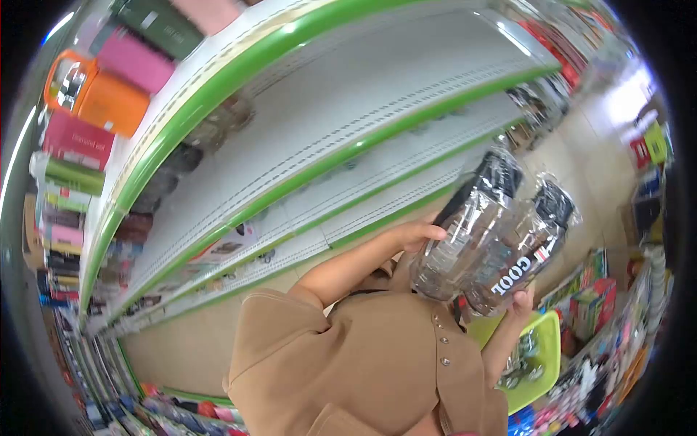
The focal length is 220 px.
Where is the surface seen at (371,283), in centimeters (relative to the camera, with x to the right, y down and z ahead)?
(6.9, 13.8, 45.5)

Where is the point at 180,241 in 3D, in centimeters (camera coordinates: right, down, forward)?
(-51.5, 7.4, 59.1)

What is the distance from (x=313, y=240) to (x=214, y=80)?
1.129 metres

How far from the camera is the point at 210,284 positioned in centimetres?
133.0

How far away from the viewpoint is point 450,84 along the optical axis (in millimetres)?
415

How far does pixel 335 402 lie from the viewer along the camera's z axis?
13.0 cm

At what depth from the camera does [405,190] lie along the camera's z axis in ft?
3.832

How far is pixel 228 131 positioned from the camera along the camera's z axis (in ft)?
1.838

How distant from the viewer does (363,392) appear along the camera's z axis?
5.69 inches

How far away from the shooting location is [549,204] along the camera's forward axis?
7.61 inches

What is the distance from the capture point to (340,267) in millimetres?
376

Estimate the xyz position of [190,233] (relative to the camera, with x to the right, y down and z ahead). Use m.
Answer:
(-0.459, 0.046, 0.581)

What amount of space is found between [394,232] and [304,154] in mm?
280

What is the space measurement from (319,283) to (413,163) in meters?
0.647

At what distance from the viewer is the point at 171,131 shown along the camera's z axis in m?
0.198

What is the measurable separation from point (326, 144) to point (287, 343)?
42.1cm
